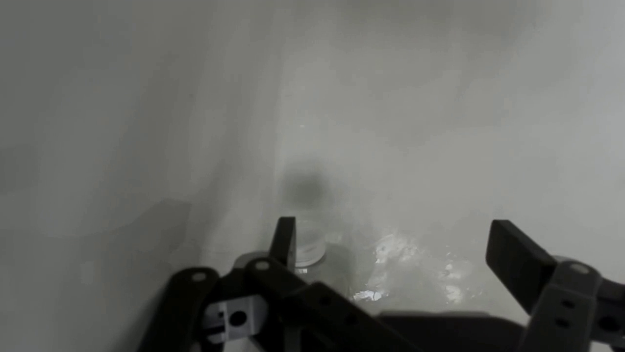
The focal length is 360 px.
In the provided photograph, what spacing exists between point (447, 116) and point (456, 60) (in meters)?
0.031

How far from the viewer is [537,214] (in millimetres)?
225

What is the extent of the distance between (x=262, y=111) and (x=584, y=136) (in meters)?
0.186

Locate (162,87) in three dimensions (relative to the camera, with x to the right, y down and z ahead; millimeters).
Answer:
(-75, -44, 181)

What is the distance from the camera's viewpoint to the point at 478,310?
0.302 feet

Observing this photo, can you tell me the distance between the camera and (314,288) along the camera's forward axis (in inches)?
3.60

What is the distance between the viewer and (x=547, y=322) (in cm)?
7.7

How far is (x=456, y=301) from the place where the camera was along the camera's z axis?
0.831 feet

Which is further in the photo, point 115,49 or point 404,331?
point 115,49

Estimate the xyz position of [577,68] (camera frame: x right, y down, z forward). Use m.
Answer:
(0.143, -0.058, 0.194)

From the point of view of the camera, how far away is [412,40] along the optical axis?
0.197 m

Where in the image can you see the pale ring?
[312, 254]

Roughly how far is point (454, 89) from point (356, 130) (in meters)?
0.060

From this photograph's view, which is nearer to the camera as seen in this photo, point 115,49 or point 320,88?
point 115,49

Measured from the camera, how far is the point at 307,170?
23.0 centimetres

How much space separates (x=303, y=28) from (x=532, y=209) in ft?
0.583

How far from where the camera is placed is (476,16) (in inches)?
7.48

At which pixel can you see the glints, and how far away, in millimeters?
(393, 250), 244 millimeters
